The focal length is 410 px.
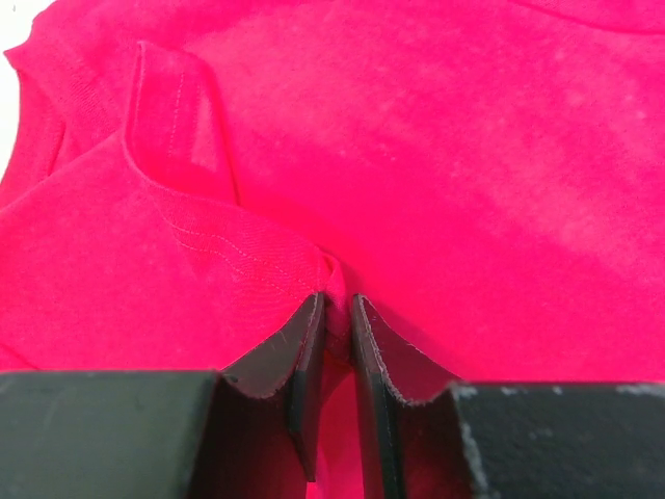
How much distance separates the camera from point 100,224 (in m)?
0.18

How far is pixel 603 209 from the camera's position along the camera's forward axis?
0.468ft

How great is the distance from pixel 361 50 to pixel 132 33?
4.01 inches

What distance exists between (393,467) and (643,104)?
15.1 cm

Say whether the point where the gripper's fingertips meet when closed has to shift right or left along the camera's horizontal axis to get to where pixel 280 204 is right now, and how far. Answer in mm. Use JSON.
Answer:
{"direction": "left", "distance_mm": 24}

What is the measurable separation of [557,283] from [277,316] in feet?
0.34

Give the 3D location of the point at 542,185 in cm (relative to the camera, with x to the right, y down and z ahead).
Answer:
(7.3, -2.5, 14.7)

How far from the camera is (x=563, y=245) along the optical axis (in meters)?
0.14

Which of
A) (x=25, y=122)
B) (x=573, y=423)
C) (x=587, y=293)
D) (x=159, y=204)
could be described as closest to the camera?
(x=573, y=423)

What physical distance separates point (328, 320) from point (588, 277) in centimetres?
9.3

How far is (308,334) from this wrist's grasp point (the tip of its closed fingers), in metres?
0.05

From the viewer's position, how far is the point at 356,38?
161mm

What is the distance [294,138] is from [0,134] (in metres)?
0.16

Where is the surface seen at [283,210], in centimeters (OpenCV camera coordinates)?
(-2.4, -1.9, 16.8)

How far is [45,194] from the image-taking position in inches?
6.90

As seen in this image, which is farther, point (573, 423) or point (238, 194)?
point (238, 194)

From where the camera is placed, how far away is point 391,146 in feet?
0.52

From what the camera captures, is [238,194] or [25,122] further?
[25,122]

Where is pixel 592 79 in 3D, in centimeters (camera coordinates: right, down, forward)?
(8.9, -6.3, 14.3)

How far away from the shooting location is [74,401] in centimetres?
3.2

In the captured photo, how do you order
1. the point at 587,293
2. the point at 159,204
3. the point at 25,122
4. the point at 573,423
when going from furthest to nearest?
1. the point at 25,122
2. the point at 159,204
3. the point at 587,293
4. the point at 573,423

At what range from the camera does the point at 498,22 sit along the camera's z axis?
150 millimetres

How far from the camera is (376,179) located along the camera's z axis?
16.0 cm

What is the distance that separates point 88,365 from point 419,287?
15.3 centimetres

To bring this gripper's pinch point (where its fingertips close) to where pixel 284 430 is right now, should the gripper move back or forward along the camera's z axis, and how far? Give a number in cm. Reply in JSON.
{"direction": "back", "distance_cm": 10.0}

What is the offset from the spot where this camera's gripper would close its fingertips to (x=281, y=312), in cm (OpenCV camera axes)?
(-2.2, 0.4, 1.2)
